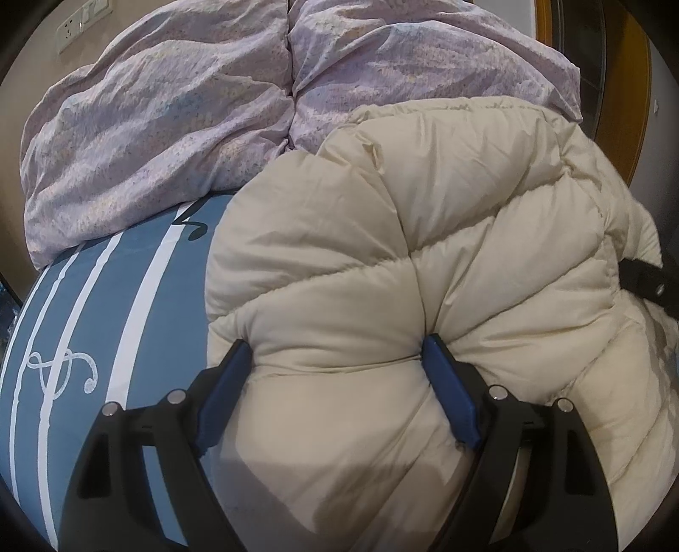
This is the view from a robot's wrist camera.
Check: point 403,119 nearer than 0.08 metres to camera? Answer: No.
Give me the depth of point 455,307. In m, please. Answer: 0.101 metres.
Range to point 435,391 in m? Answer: 0.090 metres.
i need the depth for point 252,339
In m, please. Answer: 0.102 metres.
